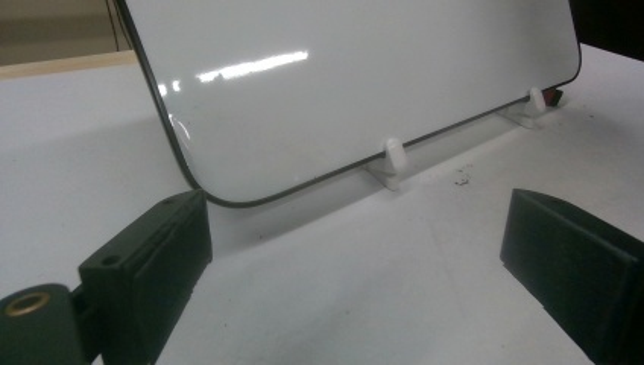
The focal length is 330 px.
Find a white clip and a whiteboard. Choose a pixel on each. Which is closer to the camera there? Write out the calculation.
White clip: pixel (385, 168), depth: about 22.3 cm
Whiteboard: pixel (292, 81), depth: about 18.7 cm
Comparison: 18.7 < 22.3
Closer: whiteboard
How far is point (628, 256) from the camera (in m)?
0.06
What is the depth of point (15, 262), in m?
0.17
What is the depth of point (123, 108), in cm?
27.9
